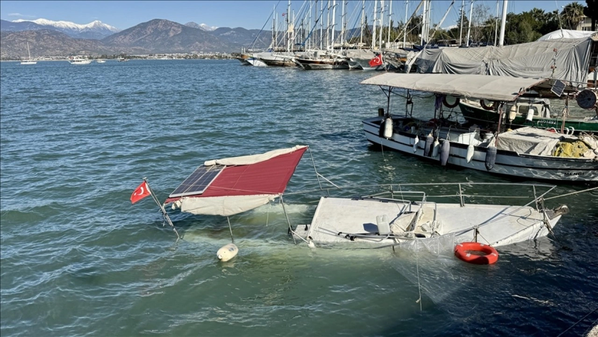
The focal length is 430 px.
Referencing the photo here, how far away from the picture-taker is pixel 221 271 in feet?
44.0

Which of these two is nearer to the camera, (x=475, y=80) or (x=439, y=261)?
(x=439, y=261)

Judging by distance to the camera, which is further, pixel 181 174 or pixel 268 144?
pixel 268 144

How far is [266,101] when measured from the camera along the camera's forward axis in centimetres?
5288

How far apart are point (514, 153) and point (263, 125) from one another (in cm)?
2202

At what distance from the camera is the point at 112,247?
15453 millimetres

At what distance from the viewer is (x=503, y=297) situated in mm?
11648

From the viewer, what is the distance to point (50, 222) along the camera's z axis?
17547 mm

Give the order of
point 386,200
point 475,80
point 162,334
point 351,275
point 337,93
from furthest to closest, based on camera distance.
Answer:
point 337,93 → point 475,80 → point 386,200 → point 351,275 → point 162,334

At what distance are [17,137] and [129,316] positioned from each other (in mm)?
28547

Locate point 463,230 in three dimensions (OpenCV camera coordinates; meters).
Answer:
(5.33, 2.00, 13.82)

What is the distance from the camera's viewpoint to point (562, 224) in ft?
52.4

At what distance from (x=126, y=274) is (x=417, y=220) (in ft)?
31.2

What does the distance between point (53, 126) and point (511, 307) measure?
3814 centimetres

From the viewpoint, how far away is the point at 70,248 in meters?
15.3

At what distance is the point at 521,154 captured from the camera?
2005 cm

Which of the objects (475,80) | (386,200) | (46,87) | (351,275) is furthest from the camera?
(46,87)

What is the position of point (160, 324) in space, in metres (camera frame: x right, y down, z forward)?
(-3.63, 4.09, 11.16)

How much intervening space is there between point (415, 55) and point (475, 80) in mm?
18360

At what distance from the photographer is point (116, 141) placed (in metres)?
31.4

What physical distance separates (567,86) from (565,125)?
2514mm

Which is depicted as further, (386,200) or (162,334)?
(386,200)

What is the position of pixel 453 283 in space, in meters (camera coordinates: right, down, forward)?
(4.41, 3.29, 12.13)
